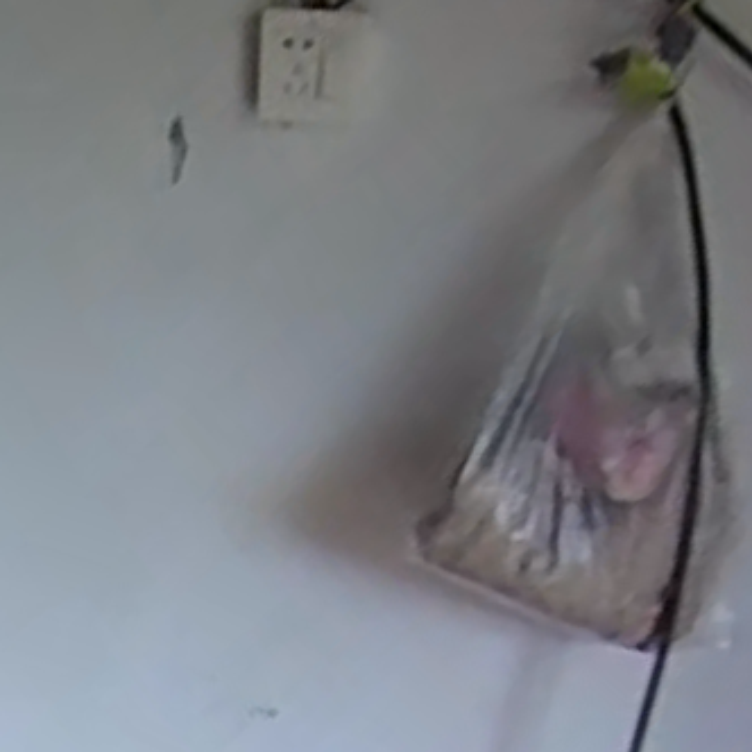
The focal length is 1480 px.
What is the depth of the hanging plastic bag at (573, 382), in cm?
108.7
